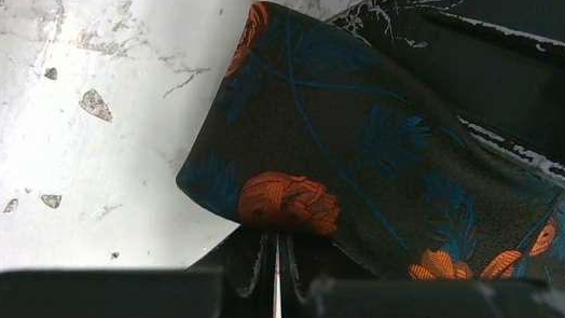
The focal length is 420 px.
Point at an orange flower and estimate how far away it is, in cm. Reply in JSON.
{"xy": [275, 199], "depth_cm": 10.5}
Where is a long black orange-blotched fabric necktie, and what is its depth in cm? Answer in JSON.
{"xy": [343, 132], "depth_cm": 10.7}
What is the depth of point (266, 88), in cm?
10.9
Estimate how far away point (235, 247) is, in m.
0.092
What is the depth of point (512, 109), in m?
0.093
